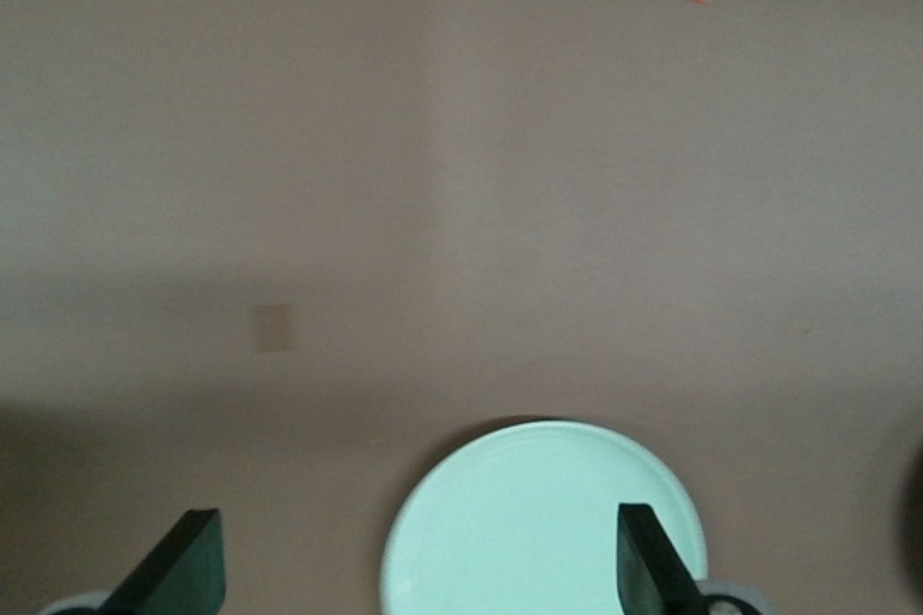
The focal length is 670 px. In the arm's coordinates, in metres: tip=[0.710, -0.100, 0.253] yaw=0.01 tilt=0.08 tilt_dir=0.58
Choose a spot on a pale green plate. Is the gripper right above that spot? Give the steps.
Pale green plate: pixel (501, 554)
Going straight down, the gripper lands at: (424, 350)
Offset right in the image ≈ 0.046 m
Offset up in the image ≈ -0.131 m
Image right, in the arm's axes = (cos(yaw), sin(yaw)) = (cos(0.01), sin(0.01)) = (1.000, 0.010)
Image up, in the arm's axes = (-sin(yaw), cos(yaw)) = (-0.010, 1.000)
Move = offset right * image right + offset up * image up = 0.046 * (1.000, 0.010) + (-0.131) * (-0.010, 1.000) = (0.047, -0.131) m
New position = tip + move = (0.710, -0.100) + (0.047, -0.131) = (0.757, -0.231) m
Distance to move = sqrt(0.047^2 + (-0.131)^2) = 0.139 m
Lined up (within 0.02 m)? 0.139 >= 0.02, so no
